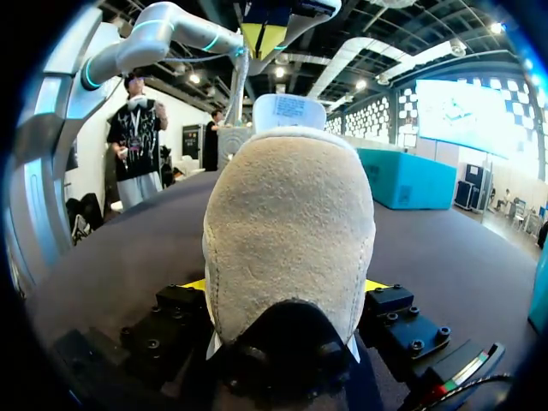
deeper of the spot at pixel (145, 128) and the spot at pixel (330, 78) = spot at pixel (330, 78)
depth of the spot at pixel (147, 294) (centimetres) = 11.7
the spot at pixel (394, 274) camera depth (centimetres) = 16.7
